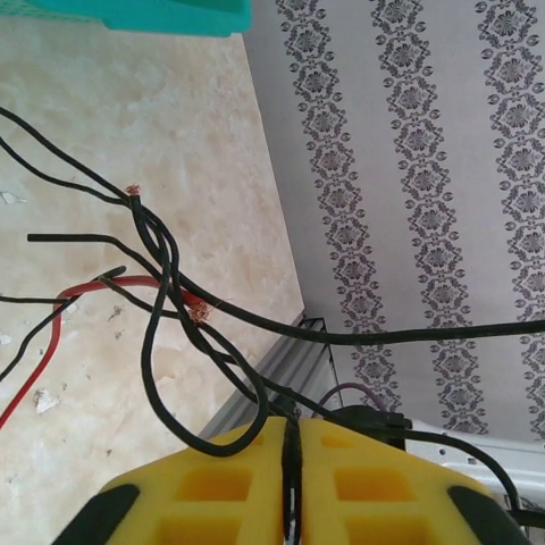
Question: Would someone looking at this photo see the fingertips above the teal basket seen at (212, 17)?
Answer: No.

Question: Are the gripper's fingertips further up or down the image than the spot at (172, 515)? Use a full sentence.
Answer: The gripper's fingertips are further up in the image.

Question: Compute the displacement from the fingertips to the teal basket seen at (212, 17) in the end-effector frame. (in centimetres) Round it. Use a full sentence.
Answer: The fingertips will meet the teal basket after a gripper-frame move of 5 cm to the left, 10 cm up and 25 cm forward.

